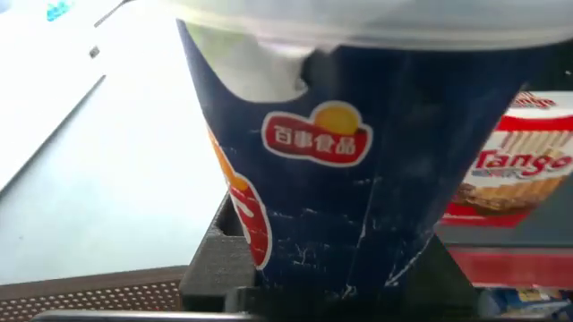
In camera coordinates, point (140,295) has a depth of 39.1 cm.
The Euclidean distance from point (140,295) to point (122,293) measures 2.4 cm.
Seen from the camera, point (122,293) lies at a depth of 39.1 cm.
